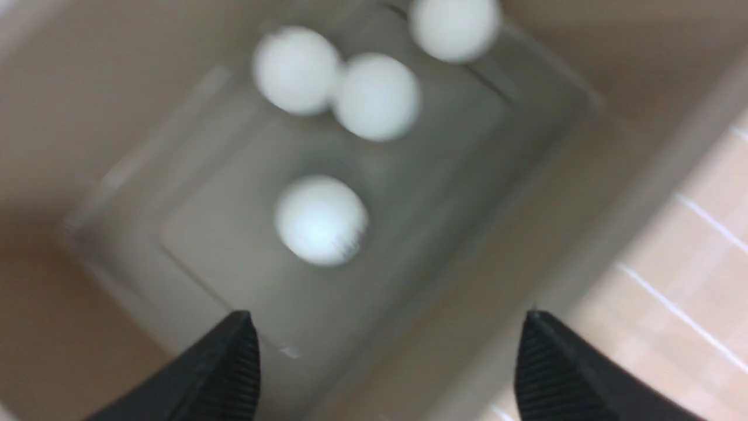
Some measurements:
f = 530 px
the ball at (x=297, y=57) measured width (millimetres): 43
